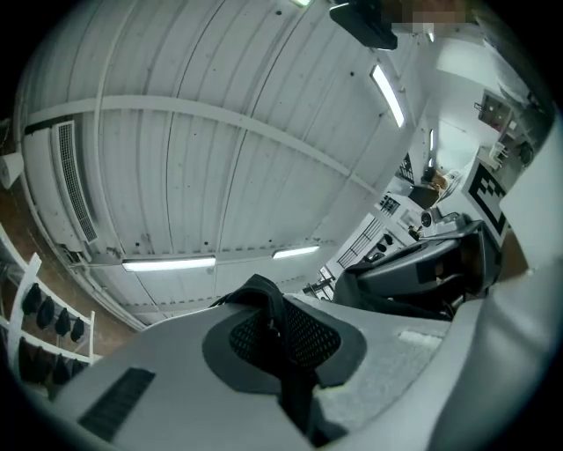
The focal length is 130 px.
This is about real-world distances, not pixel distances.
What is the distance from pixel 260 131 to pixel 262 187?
2.543 feet

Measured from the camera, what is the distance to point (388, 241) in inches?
97.52

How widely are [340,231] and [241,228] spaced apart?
10.407ft

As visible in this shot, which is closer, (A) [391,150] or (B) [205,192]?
(B) [205,192]

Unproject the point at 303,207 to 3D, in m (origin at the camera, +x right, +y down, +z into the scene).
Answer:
(0.415, -0.364, 2.489)

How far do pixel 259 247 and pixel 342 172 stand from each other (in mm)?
2105

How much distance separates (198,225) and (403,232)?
14.438 ft

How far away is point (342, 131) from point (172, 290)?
453.4cm

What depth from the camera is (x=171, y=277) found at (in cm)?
210.7

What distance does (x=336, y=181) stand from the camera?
2405 mm

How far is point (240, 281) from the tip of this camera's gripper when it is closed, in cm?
366.9

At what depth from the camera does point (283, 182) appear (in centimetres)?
192.6

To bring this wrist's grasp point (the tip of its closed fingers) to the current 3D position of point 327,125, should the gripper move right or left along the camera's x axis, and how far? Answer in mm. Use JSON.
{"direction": "right", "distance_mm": 647}

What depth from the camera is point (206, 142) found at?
3.724ft

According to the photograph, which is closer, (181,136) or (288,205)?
(181,136)

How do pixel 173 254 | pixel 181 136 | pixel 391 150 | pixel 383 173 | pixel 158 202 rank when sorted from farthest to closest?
pixel 383 173
pixel 391 150
pixel 173 254
pixel 158 202
pixel 181 136

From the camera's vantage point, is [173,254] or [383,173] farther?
[383,173]

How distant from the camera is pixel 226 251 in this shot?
91.17 inches

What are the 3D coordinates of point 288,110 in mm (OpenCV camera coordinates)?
(91, -1345, 1255)

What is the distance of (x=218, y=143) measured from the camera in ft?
3.93

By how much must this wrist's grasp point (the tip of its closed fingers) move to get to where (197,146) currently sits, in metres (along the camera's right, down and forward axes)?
(-0.868, -0.877, 1.009)

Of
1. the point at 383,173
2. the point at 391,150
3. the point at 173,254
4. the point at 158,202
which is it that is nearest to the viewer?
the point at 158,202

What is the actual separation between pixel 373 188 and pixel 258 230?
302.9 cm

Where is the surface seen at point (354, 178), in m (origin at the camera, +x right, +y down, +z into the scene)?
(1.436, -0.941, 2.320)

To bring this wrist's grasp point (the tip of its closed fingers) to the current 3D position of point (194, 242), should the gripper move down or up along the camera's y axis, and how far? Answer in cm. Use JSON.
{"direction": "down", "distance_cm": 19.9}

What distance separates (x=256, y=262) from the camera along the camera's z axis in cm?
303.4

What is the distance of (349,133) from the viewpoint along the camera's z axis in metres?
1.78
